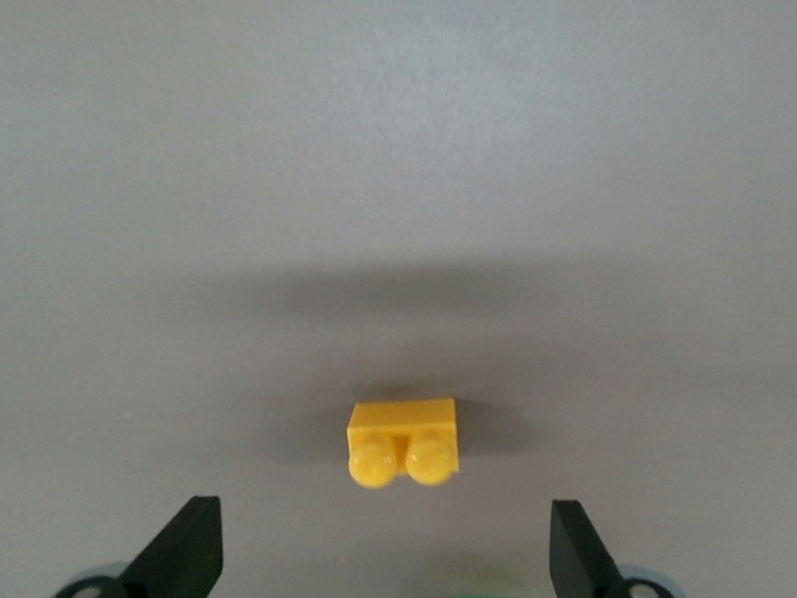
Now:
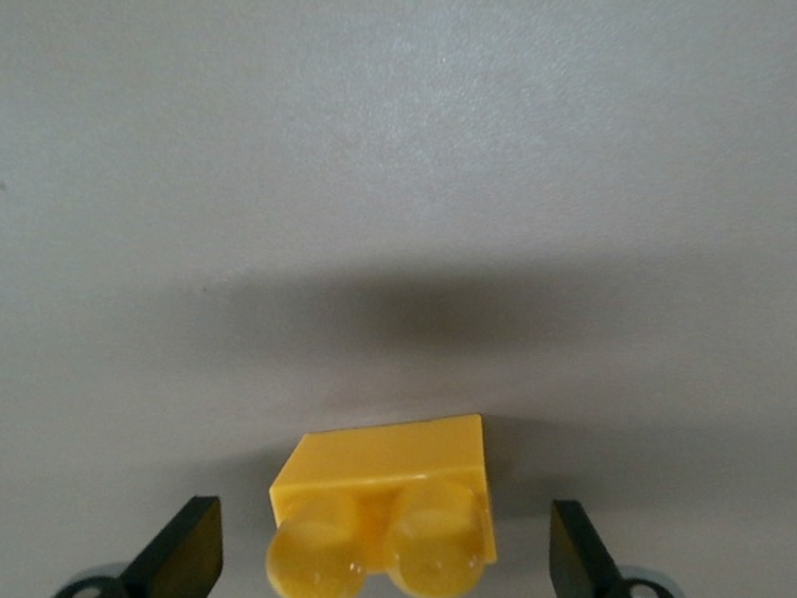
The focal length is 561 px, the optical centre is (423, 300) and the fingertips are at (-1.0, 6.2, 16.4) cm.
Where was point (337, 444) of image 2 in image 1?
[377, 409]
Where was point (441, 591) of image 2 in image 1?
[432, 480]
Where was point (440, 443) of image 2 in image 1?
[430, 411]
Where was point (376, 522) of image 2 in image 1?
[400, 448]
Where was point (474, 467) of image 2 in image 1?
[449, 423]
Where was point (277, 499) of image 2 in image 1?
[350, 434]
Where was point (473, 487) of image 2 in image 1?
[448, 433]
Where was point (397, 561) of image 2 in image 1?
[413, 466]
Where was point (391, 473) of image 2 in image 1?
[407, 424]
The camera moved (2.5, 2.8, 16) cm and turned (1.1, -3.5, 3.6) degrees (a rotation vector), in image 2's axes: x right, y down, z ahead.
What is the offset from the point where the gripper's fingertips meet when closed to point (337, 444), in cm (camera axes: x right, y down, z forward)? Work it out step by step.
Same point in image 1: (377, 409)
Lens distortion: small
Corrected for the turn = (377, 409) rotated by (-1.1, 3.5, -3.6) degrees = (419, 422)
Parallax in x = 419 − 337 = 82 px
Pixels from centre = 419 − 423 = -4 px
Depth = (focal length × move right − pixels from centre × move ahead) / parallax = (561 × 2.5 − (-4) × 16) / 82 = (1402.5 − (-64)) / 82 = 1466.5 / 82 = 17.9 cm
Right of the camera = (x − centre x) × depth / focal length = (337 − 423) × 17.9 / 561 = -2.7 cm
Down from the camera = (y − centre y) × depth / focal length = (444 − 300) × 17.9 / 561 = 4.6 cm
From the fingertips = (right, down, depth) − fingertips = (-2.7, 4.6, 17.9) − (-1.0, 6.2, 16.4) = (-1.7, -1.6, 1.5) cm
Between the fingers? no
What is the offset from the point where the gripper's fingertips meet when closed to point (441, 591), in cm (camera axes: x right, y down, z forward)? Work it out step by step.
Same point in image 1: (432, 480)
Lens distortion: small
Corrected for the turn = (432, 480) rotated by (-1.1, 3.5, -3.6) degrees = (478, 491)
Parallax in y = 491 − 591 = -100 px
Pixels from centre = 491 − 300 = 191 px
Depth = (focal length × move down − pixels from centre × move ahead) / parallax = (561 × 2.8 − 191 × 16) / (-100) = (1570.8 − 3056) / (-100) = -1485.2 / (-100) = 14.9 cm
Right of the camera = (x − centre x) × depth / focal length = (441 − 423) × 14.9 / 561 = 0.5 cm
Down from the camera = (y − centre y) × depth / focal length = (591 − 300) × 14.9 / 561 = 7.7 cm
From the fingertips = (right, down, depth) − fingertips = (0.5, 7.7, 14.9) − (-1.0, 6.2, 16.4) = (1.5, 1.5, -1.5) cm
Between the fingers? maybe
